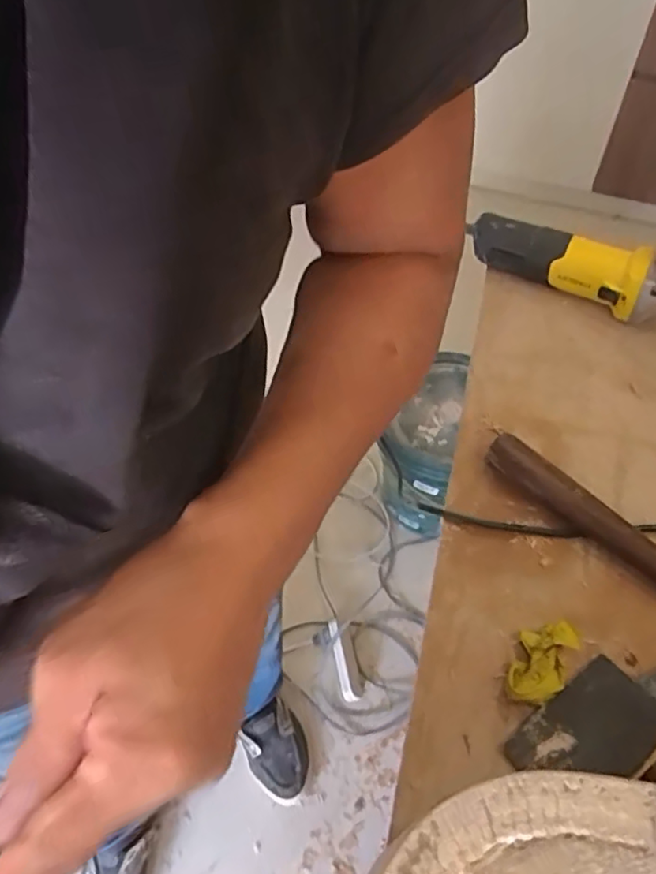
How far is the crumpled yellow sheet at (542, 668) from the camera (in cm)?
47.4
